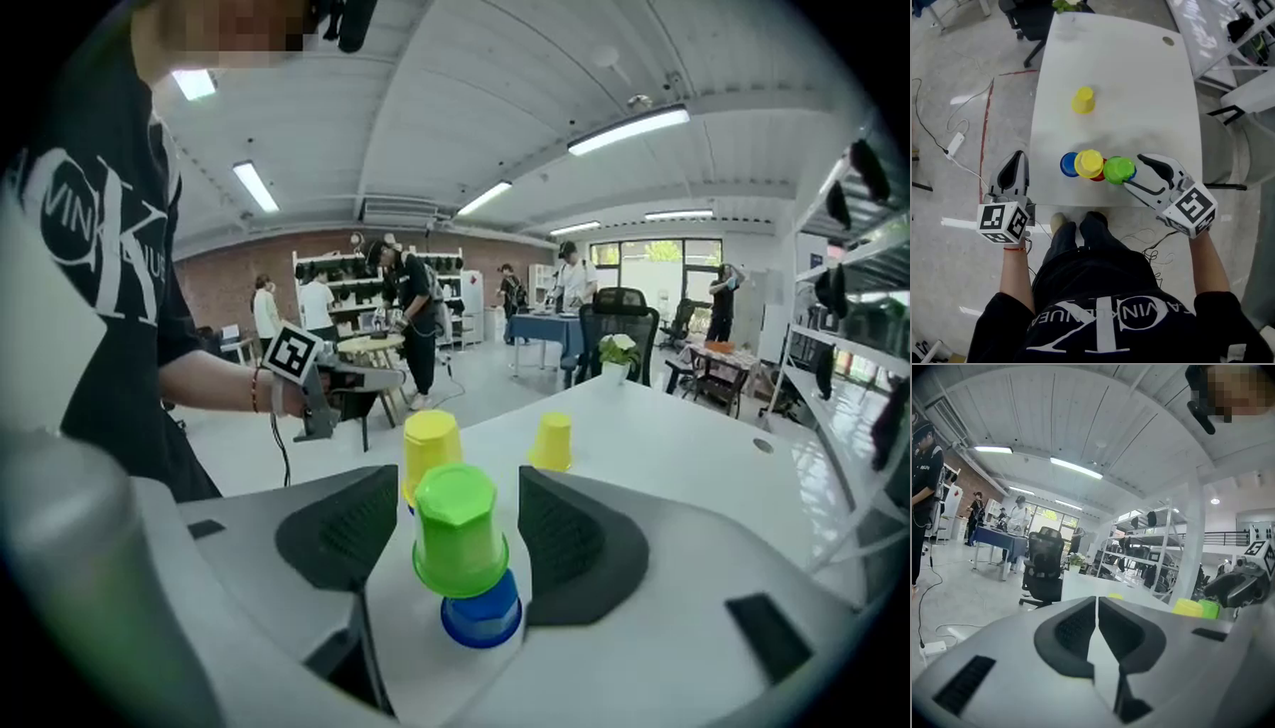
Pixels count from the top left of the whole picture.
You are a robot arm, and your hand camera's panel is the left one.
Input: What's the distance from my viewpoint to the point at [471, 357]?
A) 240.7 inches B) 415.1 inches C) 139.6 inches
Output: C
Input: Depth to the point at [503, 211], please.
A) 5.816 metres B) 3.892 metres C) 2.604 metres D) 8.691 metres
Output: B
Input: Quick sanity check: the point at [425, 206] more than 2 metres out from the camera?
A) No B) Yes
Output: B
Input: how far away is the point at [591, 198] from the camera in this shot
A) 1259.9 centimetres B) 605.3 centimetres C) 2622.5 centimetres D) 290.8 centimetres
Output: D
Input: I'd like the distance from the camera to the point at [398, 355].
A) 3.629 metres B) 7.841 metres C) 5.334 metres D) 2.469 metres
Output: A
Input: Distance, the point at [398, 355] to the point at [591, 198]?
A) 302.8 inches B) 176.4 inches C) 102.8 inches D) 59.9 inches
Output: B
